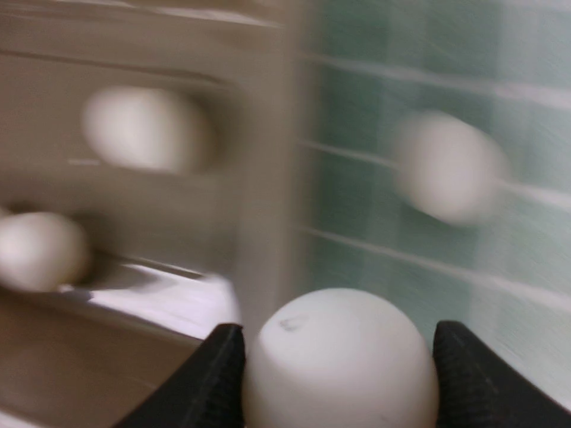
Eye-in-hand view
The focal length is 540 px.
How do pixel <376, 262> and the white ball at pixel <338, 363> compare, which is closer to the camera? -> the white ball at pixel <338, 363>
